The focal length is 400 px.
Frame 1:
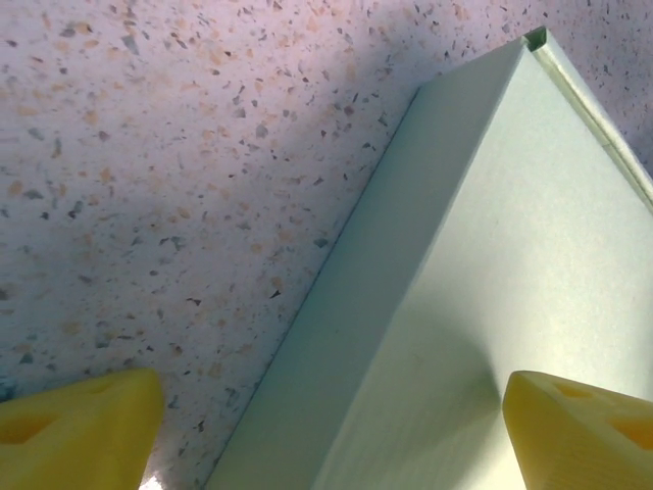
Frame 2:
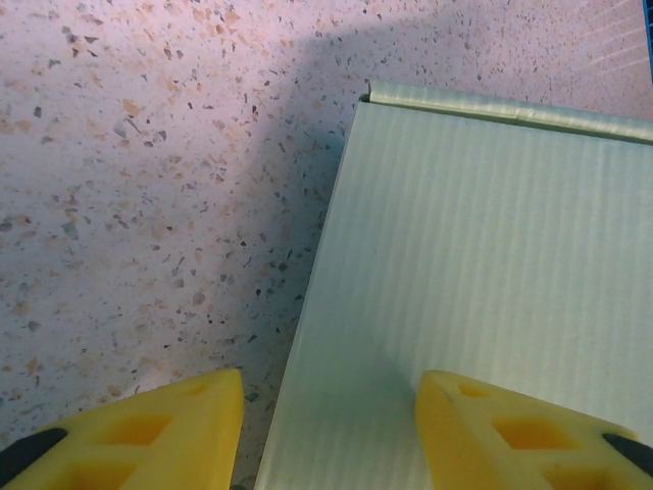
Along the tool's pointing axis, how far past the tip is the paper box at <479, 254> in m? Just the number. 0.025
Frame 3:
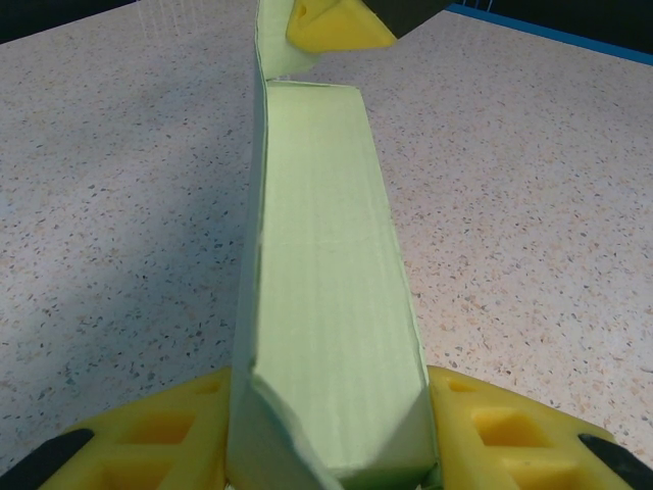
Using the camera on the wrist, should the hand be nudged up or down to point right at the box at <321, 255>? up
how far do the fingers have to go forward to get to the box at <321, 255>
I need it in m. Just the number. 0.019
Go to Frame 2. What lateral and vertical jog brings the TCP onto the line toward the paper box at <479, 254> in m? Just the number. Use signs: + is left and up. (-0.038, 0.023)
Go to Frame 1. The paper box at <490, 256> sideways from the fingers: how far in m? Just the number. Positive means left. -0.038
